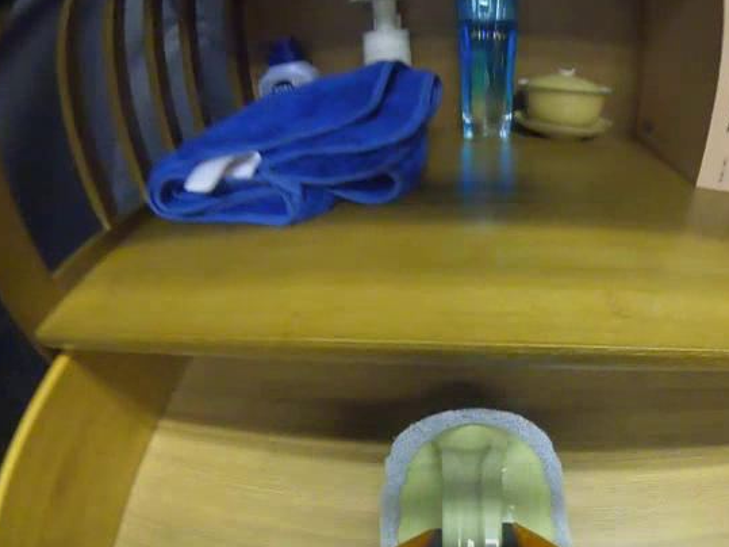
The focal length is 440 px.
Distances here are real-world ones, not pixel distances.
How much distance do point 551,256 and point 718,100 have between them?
8.37 inches

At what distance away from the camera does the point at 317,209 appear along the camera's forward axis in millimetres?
274

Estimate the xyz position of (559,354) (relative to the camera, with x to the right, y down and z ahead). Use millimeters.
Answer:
(71, 33, 149)

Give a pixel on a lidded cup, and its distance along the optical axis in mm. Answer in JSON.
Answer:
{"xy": [563, 100], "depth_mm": 354}

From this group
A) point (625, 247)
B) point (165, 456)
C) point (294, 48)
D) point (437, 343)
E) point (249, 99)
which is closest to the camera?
point (437, 343)

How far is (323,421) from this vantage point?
295 mm

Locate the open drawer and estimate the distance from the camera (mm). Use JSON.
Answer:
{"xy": [248, 521], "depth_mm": 239}

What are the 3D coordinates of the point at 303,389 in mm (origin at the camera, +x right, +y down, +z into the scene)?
(-49, 97, 324)

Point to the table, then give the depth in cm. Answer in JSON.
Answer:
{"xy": [490, 279], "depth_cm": 19.3}

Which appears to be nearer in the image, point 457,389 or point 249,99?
point 457,389

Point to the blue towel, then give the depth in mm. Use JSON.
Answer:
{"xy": [303, 149], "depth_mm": 265}

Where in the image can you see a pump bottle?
(382, 31)

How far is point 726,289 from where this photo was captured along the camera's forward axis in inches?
6.35

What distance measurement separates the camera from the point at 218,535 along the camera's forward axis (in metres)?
0.23

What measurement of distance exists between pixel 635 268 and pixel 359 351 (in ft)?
0.45

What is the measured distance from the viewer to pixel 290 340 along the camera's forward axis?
0.18 metres

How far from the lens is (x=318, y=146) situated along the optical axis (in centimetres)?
26.4

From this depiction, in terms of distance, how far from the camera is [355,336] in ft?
0.57

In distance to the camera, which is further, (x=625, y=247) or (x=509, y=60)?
(x=509, y=60)

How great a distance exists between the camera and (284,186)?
25.7 centimetres

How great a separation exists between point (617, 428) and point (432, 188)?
0.742 ft

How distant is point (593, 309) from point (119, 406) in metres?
0.32
